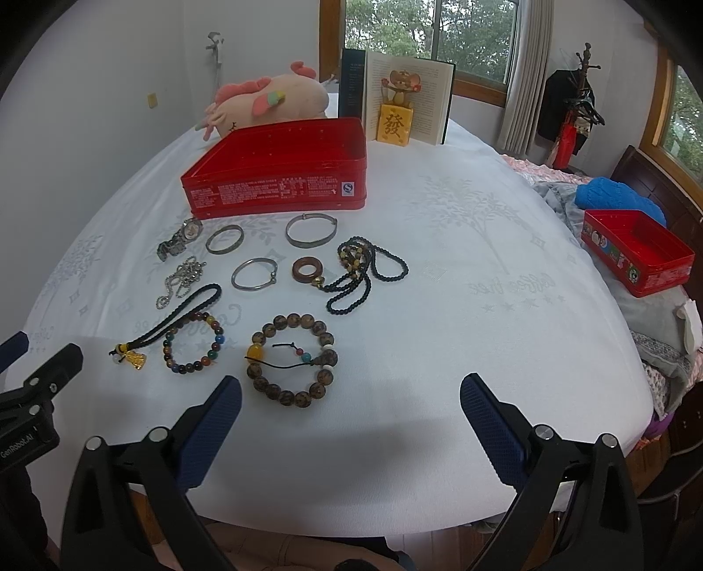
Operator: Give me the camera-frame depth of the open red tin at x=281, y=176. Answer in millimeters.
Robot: 288
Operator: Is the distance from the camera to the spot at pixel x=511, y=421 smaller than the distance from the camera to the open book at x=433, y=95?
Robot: Yes.
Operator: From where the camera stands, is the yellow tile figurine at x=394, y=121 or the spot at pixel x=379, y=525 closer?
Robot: spot at pixel x=379, y=525
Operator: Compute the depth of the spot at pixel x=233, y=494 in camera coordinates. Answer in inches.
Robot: 5.2
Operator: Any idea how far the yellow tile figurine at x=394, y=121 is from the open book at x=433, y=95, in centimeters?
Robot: 11.0
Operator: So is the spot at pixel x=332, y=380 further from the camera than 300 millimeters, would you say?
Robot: No.
